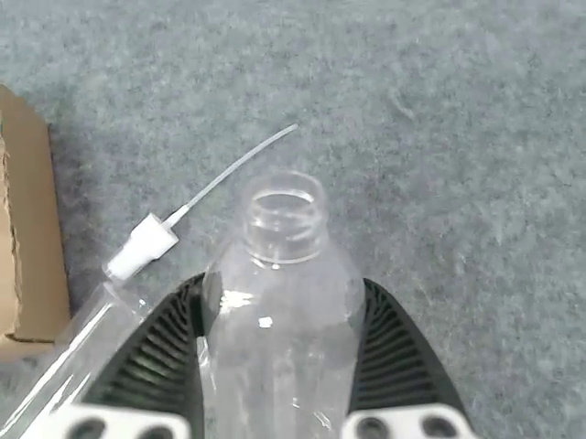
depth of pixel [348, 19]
Approx. 28.1 centimeters.
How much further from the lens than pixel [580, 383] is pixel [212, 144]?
Approx. 5.7 centimeters.
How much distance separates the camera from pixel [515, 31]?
Approx. 26.5 centimeters.
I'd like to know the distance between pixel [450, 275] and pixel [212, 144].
Approx. 16.4 centimeters.
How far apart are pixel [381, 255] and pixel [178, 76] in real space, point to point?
Approx. 18.1 centimeters.
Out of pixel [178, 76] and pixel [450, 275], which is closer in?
Pixel [450, 275].
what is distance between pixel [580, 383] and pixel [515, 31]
Approx. 21.1 centimeters.
